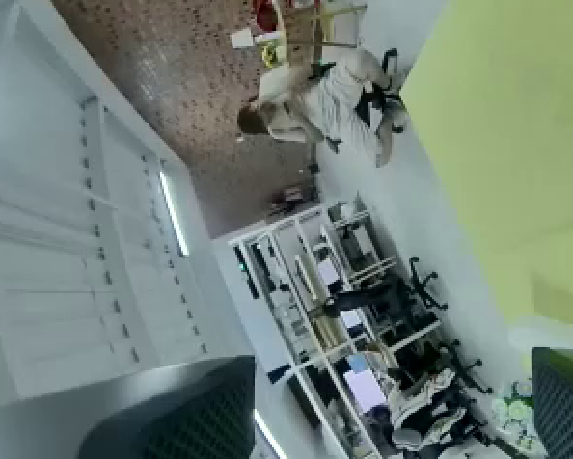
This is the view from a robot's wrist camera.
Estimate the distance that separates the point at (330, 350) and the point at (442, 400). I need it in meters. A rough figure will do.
1.7 m
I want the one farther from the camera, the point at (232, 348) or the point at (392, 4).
the point at (232, 348)
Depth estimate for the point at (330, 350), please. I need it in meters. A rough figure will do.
3.7 m
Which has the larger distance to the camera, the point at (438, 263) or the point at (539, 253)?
the point at (438, 263)
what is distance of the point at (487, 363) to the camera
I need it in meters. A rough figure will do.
2.1 m
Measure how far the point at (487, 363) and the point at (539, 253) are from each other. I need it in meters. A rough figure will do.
2.5 m
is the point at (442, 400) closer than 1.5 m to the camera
nope
